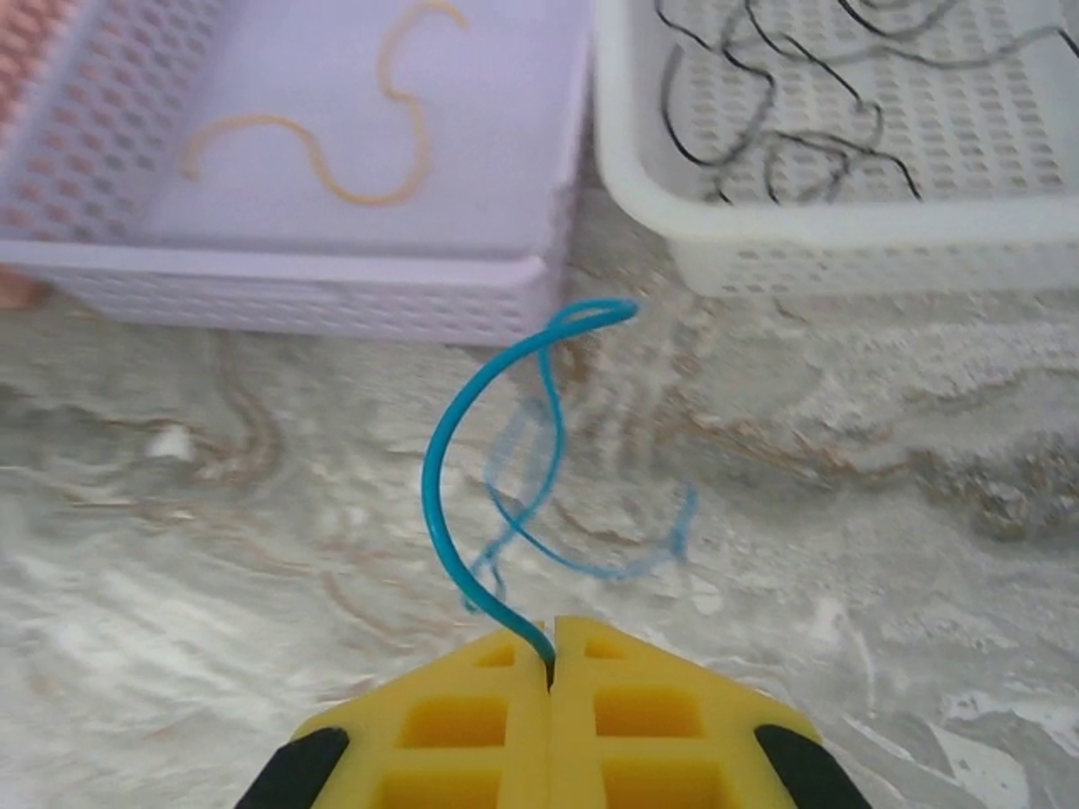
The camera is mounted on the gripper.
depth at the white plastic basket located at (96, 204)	32.9 centimetres
